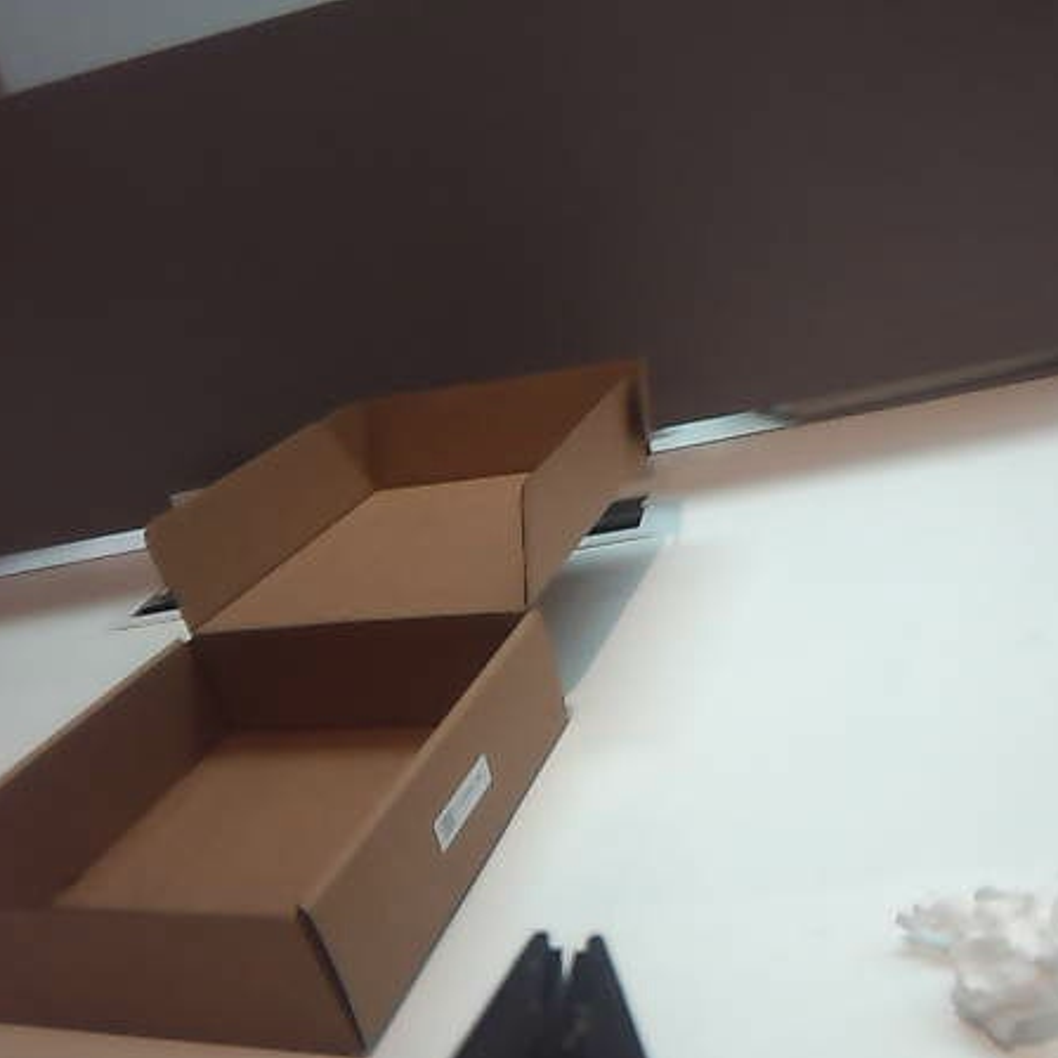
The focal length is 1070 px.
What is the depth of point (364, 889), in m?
0.357
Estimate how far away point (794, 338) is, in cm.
75.1
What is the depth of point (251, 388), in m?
0.795
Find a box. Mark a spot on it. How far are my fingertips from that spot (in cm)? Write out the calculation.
Where the fingertips would meet: at (569, 979), depth ≈ 9.6 cm
Box: at (305, 825), depth ≈ 47.4 cm
Ahead = object depth - fingertip depth = 47.4 - 9.6 = 37.8 cm
Right of the fingertips ≈ -15.1 cm
Down from the fingertips ≈ 7.9 cm
Straight-line distance = √(ahead² + right² + down²) = √(37.8² + (-15.1)² + 7.9²) = 41.5 cm
